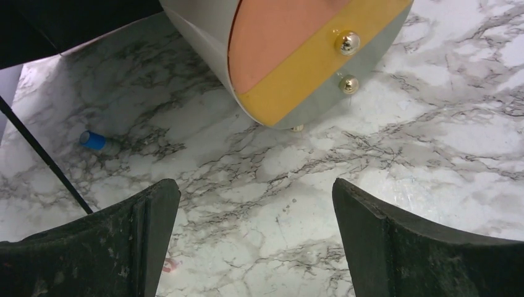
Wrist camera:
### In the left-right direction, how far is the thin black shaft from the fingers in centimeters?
left: 29.9 centimetres

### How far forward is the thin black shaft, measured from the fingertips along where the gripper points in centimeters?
about 15.5 centimetres

